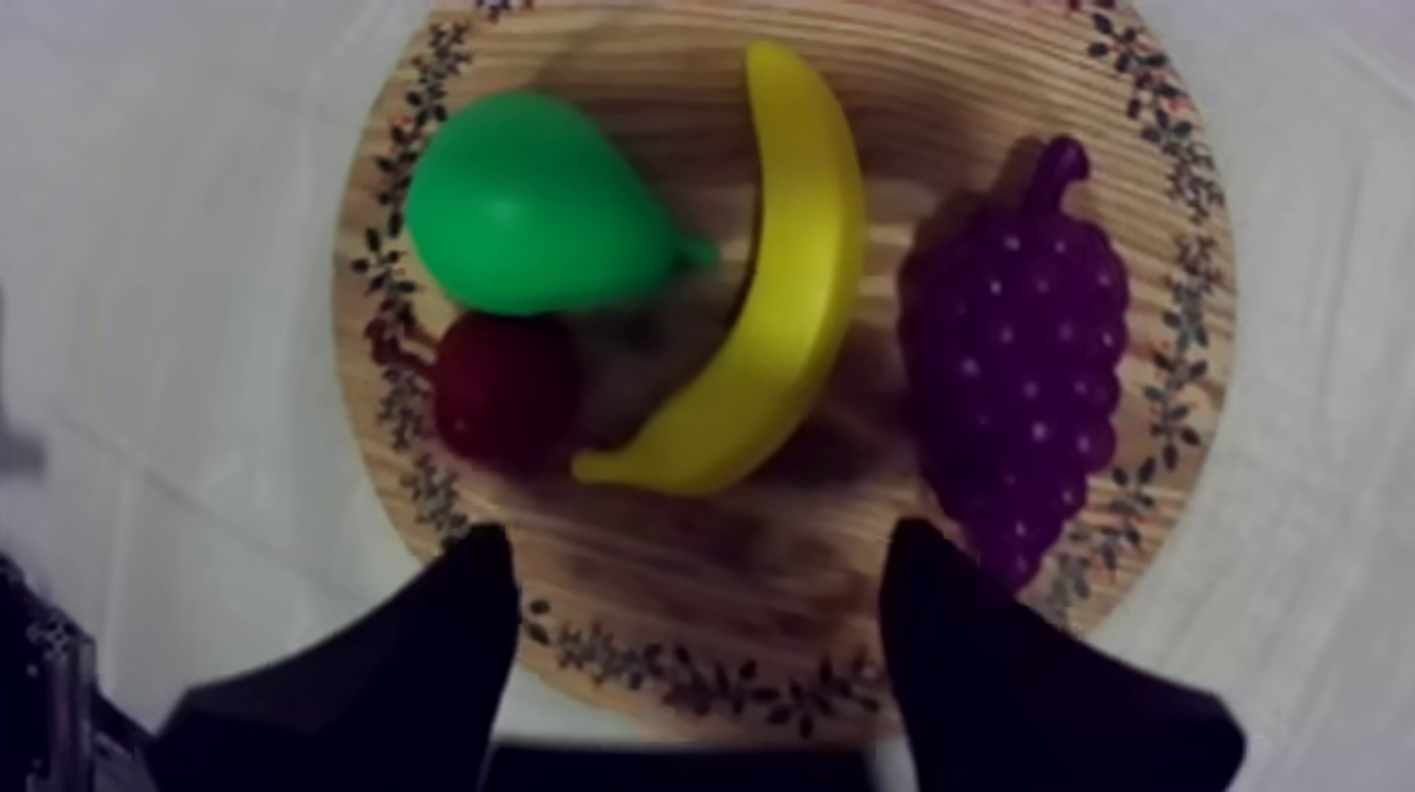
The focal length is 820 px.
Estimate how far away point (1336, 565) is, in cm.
25.2
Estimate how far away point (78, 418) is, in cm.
28.7
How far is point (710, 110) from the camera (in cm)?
25.3
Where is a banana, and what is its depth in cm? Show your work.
Position in the image: (725, 422)
Edges: (669, 493), (836, 99)
Size in pixels = √((836 − 669)² + (493 − 99)²) = 428 px
Physical size ≈ 12.7 cm
Distance = focal length × physical size ÷ size in pixels = 820 × 12.7 ÷ 428 = 24.3 cm
